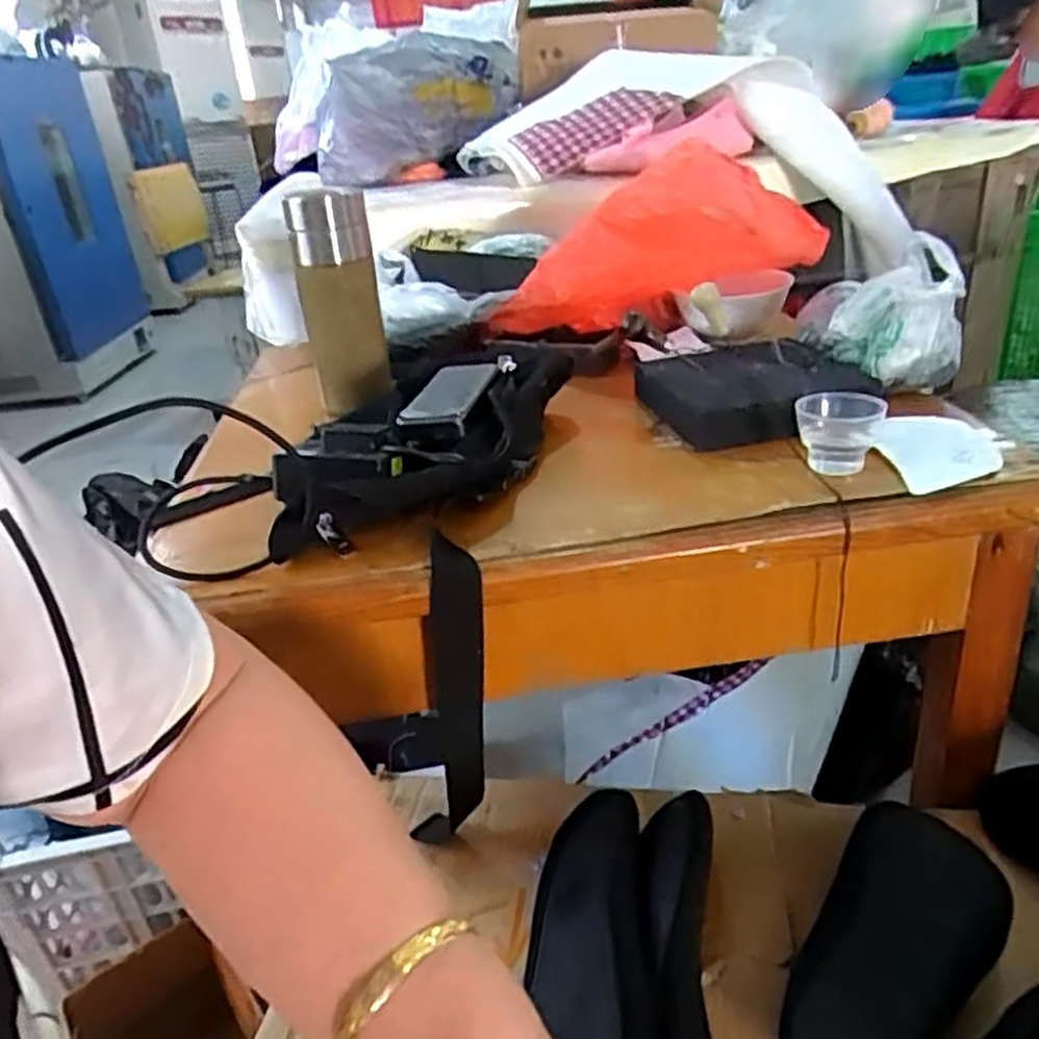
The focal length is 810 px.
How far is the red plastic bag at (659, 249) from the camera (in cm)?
79.3
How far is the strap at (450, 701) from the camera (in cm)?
53.8
